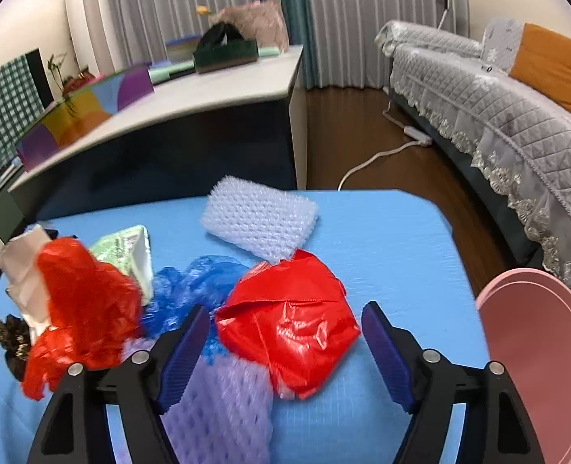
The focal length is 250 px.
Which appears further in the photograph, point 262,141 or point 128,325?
point 262,141

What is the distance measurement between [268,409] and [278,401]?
0.02 meters

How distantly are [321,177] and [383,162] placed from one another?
256mm

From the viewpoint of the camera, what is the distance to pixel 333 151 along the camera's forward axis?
0.94 m

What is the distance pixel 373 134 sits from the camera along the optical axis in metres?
1.03

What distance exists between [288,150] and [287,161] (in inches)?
0.43

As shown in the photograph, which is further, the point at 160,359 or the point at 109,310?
the point at 109,310

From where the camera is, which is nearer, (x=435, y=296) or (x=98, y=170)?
(x=435, y=296)

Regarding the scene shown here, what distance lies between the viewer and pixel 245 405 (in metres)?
0.09

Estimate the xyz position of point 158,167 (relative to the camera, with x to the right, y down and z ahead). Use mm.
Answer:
(-133, -69, 233)

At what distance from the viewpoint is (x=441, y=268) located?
0.16 m

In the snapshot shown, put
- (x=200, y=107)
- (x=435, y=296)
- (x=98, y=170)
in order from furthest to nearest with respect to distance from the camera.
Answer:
1. (x=98, y=170)
2. (x=200, y=107)
3. (x=435, y=296)

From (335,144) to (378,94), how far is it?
99.0cm

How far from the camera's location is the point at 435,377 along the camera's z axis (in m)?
0.06

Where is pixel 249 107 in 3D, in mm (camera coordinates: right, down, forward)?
(-30, -105, 190)

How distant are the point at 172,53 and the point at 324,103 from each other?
1093mm

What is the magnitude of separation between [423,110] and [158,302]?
3.774 feet

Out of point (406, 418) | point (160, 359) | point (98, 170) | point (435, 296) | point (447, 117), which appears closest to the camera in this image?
point (160, 359)

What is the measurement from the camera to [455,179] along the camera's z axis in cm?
73.9

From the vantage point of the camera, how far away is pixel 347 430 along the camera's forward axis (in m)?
0.10

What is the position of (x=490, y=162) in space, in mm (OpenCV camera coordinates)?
(541, -192, 474)

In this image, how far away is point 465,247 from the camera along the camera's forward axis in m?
0.53

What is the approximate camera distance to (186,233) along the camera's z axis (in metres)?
0.22
